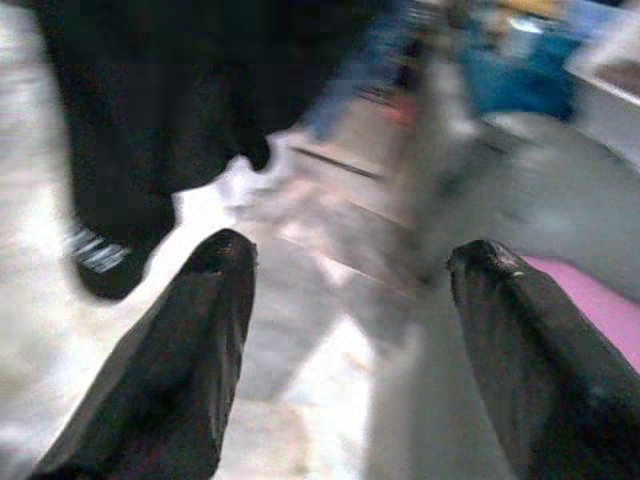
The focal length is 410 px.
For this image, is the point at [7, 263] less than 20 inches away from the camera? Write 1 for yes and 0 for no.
0

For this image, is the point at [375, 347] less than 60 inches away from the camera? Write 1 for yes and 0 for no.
1

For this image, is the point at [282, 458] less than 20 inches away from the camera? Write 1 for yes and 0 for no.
0

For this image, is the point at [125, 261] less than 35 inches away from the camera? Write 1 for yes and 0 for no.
1

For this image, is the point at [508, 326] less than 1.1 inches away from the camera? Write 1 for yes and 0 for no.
0

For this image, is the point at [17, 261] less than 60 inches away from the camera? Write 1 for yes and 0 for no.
1

